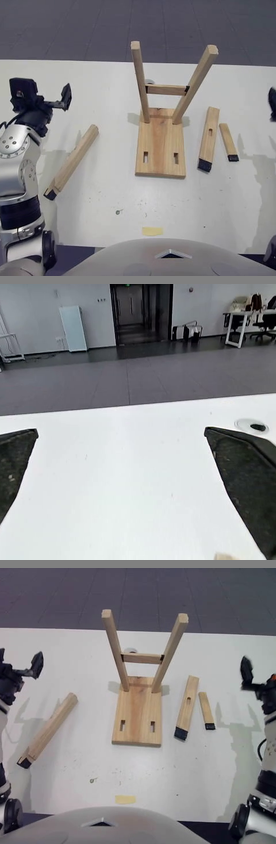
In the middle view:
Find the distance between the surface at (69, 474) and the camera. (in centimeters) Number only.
29.5
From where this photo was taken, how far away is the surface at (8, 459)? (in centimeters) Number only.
7.4
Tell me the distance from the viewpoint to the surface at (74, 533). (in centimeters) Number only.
20.9
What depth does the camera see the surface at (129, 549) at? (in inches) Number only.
7.5
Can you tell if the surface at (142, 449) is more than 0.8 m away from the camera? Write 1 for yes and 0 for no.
0
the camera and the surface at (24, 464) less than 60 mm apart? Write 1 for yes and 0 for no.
0
